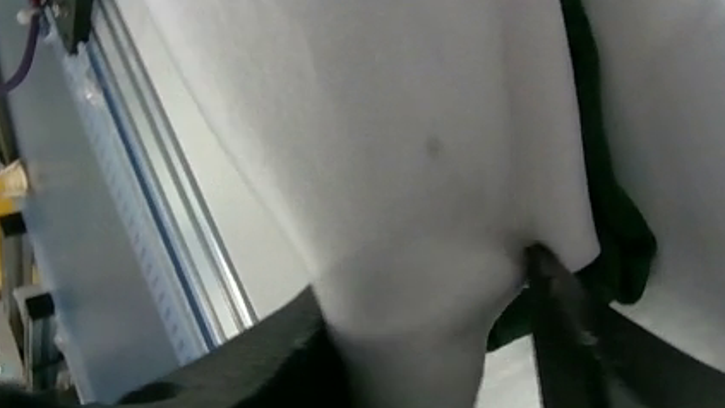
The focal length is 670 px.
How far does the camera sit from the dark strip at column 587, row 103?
About 14.3 cm.
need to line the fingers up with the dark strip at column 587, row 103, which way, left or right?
Right.
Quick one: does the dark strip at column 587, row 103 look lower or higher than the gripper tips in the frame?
Higher.
